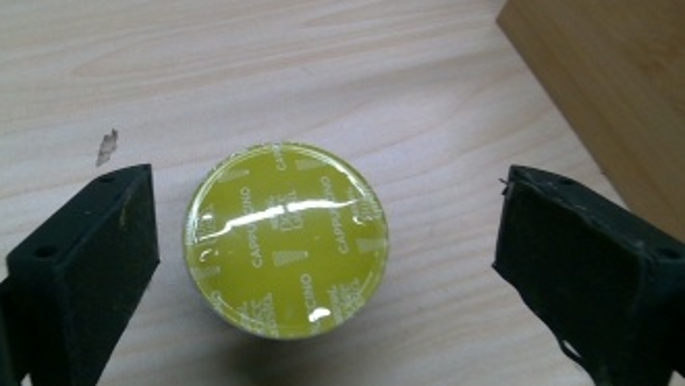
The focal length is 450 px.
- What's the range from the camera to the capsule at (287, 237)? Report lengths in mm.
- 114 mm
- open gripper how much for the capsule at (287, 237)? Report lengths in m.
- 0.051 m
